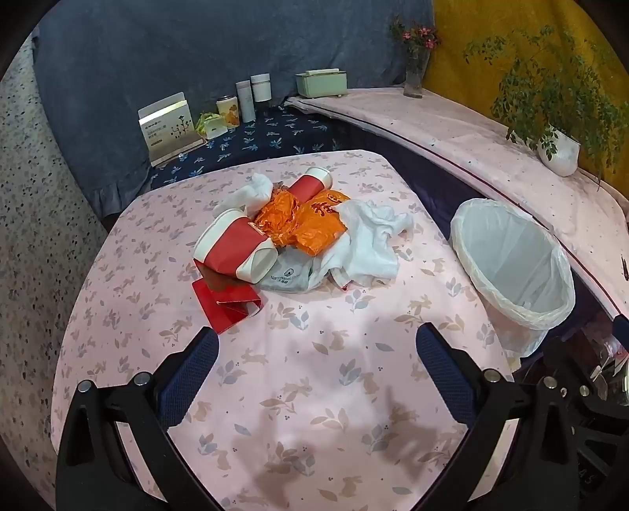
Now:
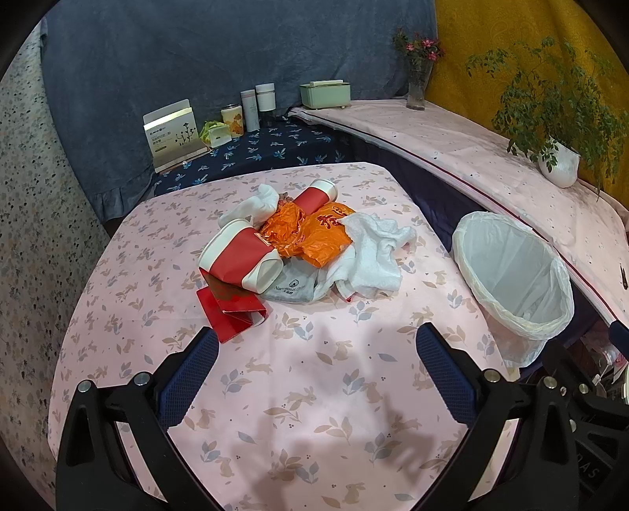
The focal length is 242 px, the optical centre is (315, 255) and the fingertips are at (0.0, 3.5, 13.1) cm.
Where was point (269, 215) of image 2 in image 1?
[263, 204]
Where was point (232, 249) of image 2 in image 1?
[226, 239]
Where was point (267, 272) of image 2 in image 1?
[261, 261]
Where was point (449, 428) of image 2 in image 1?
[448, 420]
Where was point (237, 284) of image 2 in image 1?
[232, 274]
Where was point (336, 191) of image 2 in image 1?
[331, 179]
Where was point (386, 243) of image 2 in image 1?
[382, 231]
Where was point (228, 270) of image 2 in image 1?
[223, 260]
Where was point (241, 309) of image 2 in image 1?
[236, 300]
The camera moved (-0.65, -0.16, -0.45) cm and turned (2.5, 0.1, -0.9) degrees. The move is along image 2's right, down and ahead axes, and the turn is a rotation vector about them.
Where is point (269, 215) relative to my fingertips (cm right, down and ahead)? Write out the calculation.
Same point in image 1: (263, 204)
Lens distortion: small
Corrected for the turn = (263, 204) rotated by (-2.5, -0.1, 0.9) degrees = (264, 214)
Parallax in x = 264 - 269 = -5 px, too small to triangulate
Estimated depth ~ 31.7 cm
Right of the camera = (x - centre x) * depth / focal length = (269 - 315) * 31.7 / 242 = -6.0 cm
Down from the camera = (y - centre y) * depth / focal length = (215 - 255) * 31.7 / 242 = -5.2 cm
Offset = (right, down, depth) - fingertips = (-6.0, -5.2, 31.7) - (0.0, 3.5, 13.1) = (-6.0, -8.7, 18.6) cm
Between the fingers? no
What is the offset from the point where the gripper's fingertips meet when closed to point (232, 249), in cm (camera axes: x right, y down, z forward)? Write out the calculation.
Same point in image 1: (226, 239)
Lens distortion: small
Corrected for the turn = (226, 239) rotated by (-2.5, -0.1, 0.9) degrees = (226, 248)
Parallax in x = 226 - 232 = -6 px, too small to triangulate
Estimated depth ~ 28.0 cm
Right of the camera ~ -10.0 cm
Down from the camera ~ -0.8 cm
Offset = (right, down, depth) - fingertips = (-10.0, -0.8, 28.0) - (0.0, 3.5, 13.1) = (-10.0, -4.3, 14.9) cm
Between the fingers? no
